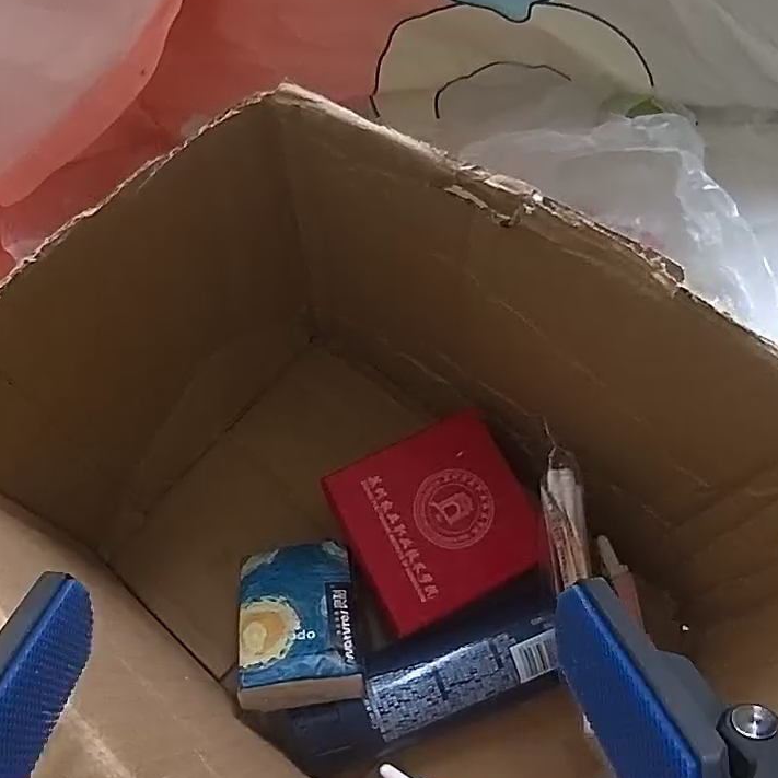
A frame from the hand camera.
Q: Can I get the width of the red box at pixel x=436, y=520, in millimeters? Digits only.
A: 70
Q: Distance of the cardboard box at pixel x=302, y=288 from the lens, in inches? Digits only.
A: 11.5
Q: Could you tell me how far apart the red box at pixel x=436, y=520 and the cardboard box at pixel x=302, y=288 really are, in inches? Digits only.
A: 4.5
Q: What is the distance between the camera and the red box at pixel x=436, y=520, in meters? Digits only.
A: 0.250
